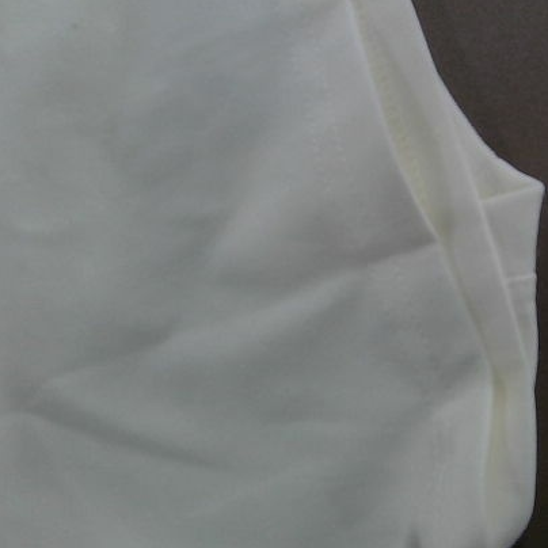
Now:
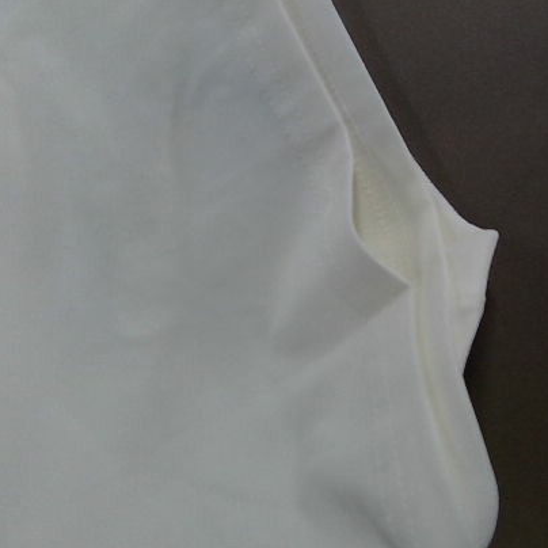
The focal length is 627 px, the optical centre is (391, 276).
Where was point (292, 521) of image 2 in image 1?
out of view
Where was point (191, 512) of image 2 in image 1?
out of view
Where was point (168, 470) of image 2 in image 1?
out of view
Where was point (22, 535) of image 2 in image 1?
out of view
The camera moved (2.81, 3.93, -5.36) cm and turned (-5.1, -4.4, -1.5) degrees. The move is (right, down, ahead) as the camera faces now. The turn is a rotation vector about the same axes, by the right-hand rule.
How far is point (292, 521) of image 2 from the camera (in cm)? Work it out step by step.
Same point in image 1: out of view, so can't triangulate
Depth by eye ≈ 20.7 cm
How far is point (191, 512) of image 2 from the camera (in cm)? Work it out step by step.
Same point in image 1: out of view, so can't triangulate
Depth by eye ≈ 22.3 cm
